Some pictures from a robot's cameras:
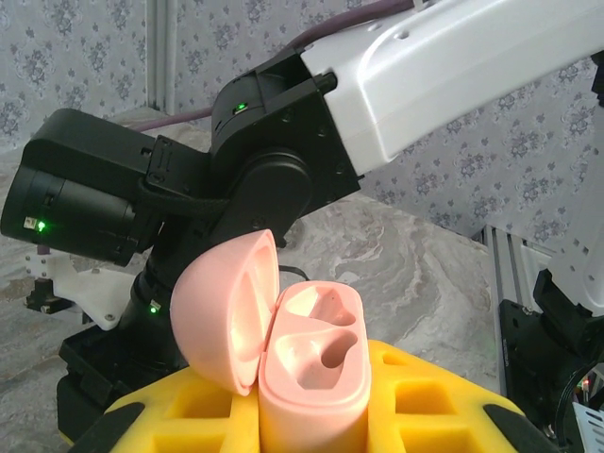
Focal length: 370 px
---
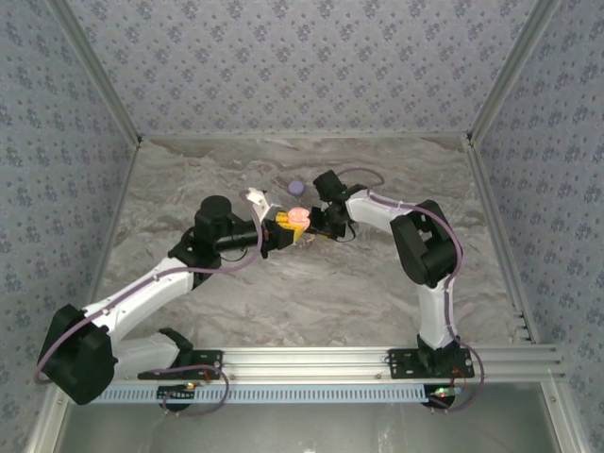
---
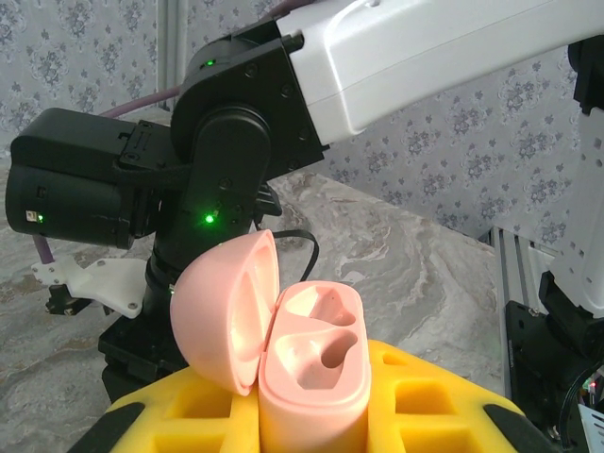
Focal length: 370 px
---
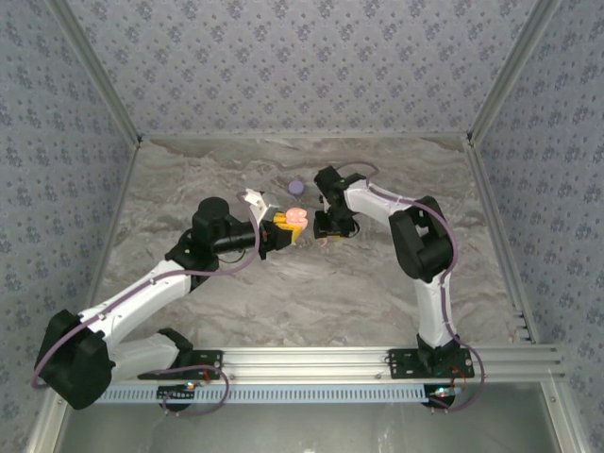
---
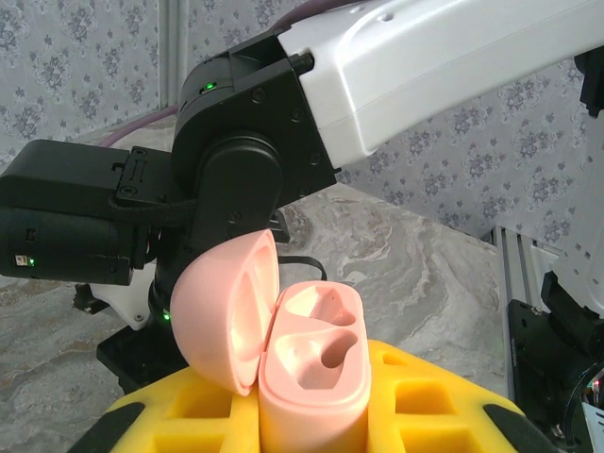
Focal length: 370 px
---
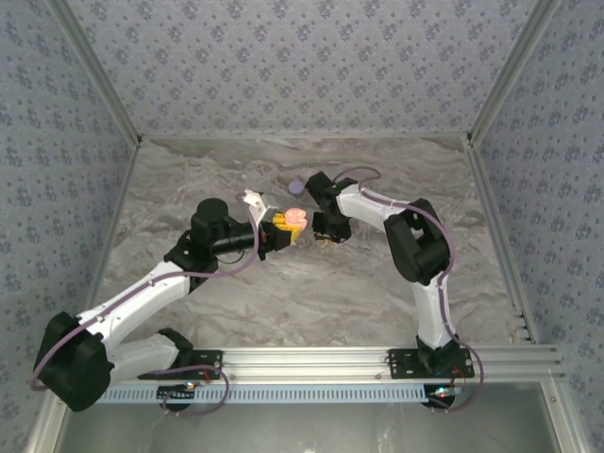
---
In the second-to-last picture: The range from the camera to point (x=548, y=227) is 67.3 centimeters.
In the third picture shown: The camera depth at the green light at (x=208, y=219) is 18.8 centimeters.
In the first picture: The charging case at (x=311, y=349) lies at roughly 7.3 centimeters from the camera.
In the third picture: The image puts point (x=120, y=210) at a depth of 19.4 centimeters.
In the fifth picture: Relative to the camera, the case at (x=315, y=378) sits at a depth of 7.0 centimeters.
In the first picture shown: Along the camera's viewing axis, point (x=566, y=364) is 39.4 centimeters out.
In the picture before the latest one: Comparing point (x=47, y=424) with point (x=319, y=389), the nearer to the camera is point (x=319, y=389).
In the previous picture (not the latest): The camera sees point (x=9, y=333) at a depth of 33.4 centimeters.
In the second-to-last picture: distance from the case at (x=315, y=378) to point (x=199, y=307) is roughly 2.6 centimeters
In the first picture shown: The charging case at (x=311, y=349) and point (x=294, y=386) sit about 1.3 centimeters from each other.
